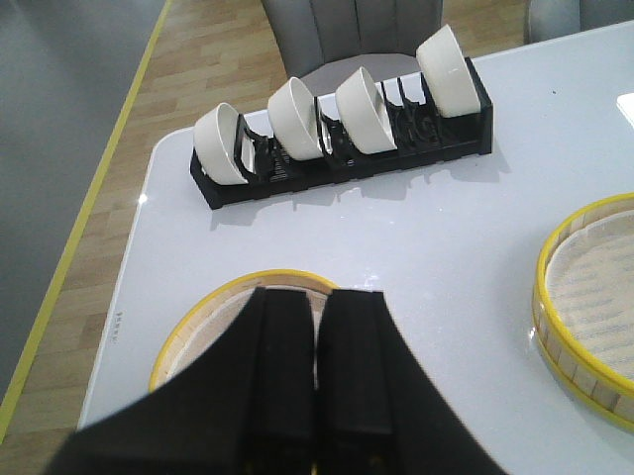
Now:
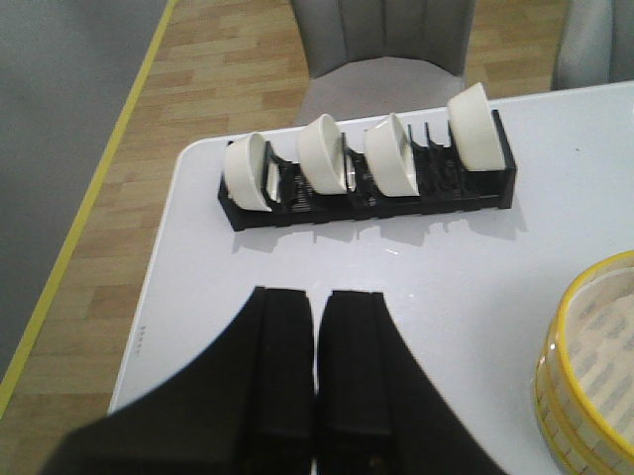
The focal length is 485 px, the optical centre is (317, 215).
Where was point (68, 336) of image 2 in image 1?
[62, 369]
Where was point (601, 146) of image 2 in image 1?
[580, 88]
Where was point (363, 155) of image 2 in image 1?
[338, 122]
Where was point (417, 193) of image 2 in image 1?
[395, 146]
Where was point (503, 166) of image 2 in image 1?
[479, 107]
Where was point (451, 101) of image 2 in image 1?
[420, 48]
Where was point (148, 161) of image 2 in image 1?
[135, 189]
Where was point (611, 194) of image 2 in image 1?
[595, 130]
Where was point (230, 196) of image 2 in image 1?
[204, 171]
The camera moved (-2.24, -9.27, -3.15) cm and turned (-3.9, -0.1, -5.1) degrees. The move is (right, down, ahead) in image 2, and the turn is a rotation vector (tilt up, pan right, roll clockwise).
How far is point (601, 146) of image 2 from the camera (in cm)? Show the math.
Match in image 1: (580, 88)
Lens distortion: small
Without the rotation = (580, 88) rotated by (3.9, 0.1, 5.1) degrees = (598, 77)
Parallax in y = 77 - 146 = -69 px
Pixels from centre = 77 - 215 = -138 px
Depth = (focal length · move down - pixels from centre · move ahead) / parallax = (485 · (-9.27) - (-138) · (-3.15)) / (-69) = (-4495.95 - 434.7) / (-69) = -4930.65 / (-69) = 71.5 cm
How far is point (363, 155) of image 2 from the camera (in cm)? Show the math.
Match in image 1: (338, 122)
Lens distortion: small
Without the rotation = (338, 122) rotated by (3.9, 0.1, 5.1) degrees = (349, 90)
Parallax in y = 90 - 155 = -65 px
Pixels from centre = 90 - 215 = -125 px
Depth = (focal length · move down - pixels from centre · move ahead) / parallax = (485 · (-9.27) - (-125) · (-3.15)) / (-65) = (-4495.95 - 393.75) / (-65) = -4889.7 / (-65) = 75.2 cm
